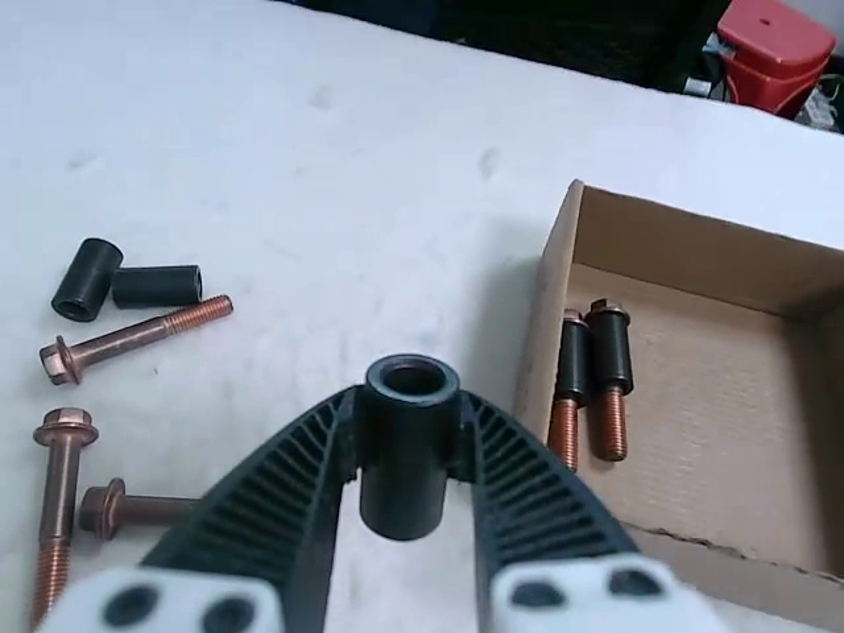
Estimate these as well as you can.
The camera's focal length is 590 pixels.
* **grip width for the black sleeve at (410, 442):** 2.1 centimetres.
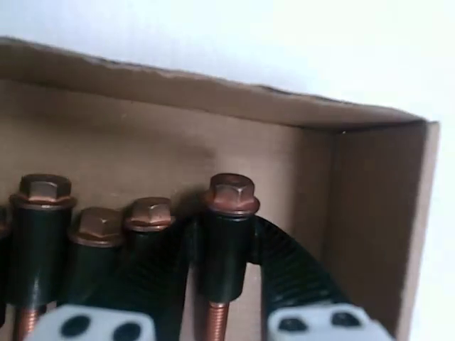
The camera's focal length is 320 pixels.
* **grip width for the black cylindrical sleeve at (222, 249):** 1.7 centimetres.
